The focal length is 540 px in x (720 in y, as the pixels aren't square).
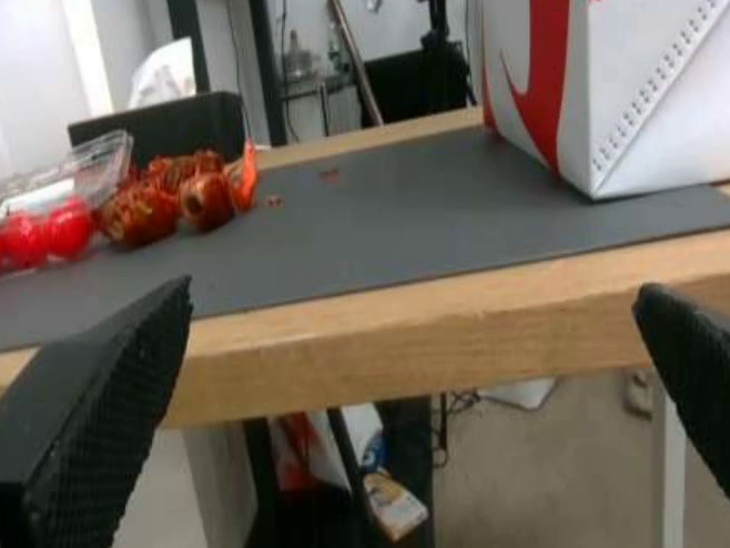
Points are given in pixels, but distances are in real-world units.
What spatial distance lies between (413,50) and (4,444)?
285.0 centimetres

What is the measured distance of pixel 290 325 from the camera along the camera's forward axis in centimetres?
19.8

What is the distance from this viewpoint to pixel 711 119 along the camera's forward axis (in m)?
0.227

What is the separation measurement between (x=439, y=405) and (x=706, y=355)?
158.9cm

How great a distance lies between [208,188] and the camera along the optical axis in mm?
359

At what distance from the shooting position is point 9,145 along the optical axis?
2.980 ft

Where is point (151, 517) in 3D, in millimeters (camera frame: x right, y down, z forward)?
(-428, 367, 1083)

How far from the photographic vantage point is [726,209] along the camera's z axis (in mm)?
207

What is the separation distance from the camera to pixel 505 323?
0.584 feet

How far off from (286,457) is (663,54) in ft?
3.800

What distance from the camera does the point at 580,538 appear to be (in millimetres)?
1194

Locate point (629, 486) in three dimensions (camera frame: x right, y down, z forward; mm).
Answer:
(636, 383, 1293)

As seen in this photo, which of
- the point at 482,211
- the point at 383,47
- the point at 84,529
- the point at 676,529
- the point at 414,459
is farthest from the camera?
the point at 383,47

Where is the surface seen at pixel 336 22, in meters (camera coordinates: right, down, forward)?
(-0.142, -0.942, 2.696)

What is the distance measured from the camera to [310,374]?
189mm

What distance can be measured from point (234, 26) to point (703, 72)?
1.154m

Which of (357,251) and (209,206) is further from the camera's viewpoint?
(209,206)

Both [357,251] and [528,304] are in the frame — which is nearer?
[528,304]

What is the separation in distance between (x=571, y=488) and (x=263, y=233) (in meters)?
1.219

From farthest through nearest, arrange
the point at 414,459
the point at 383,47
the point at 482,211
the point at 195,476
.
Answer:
1. the point at 383,47
2. the point at 414,459
3. the point at 195,476
4. the point at 482,211

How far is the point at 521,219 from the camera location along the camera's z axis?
0.250 m

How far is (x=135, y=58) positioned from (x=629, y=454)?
1.331m
